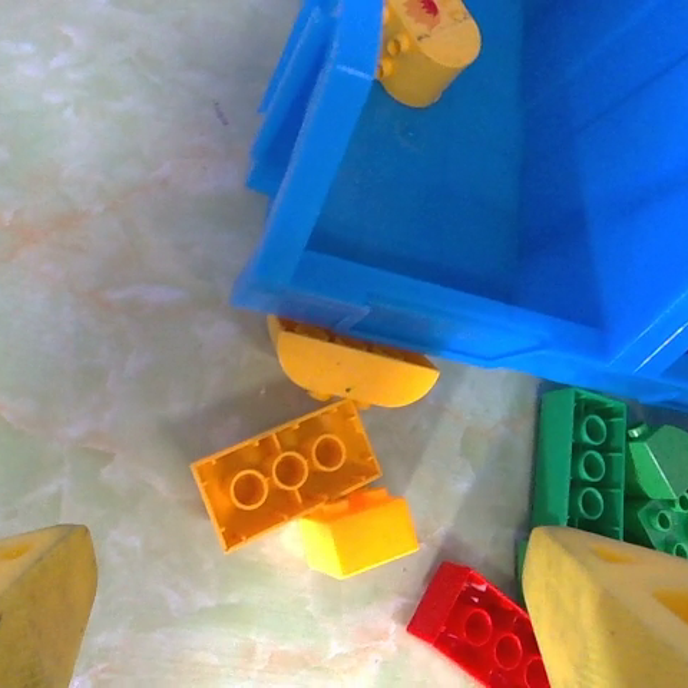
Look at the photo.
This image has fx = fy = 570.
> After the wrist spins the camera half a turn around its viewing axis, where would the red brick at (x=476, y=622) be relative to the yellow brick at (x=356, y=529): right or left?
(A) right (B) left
(B) left
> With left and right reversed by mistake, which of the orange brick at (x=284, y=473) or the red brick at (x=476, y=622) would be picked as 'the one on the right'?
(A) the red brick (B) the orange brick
(B) the orange brick
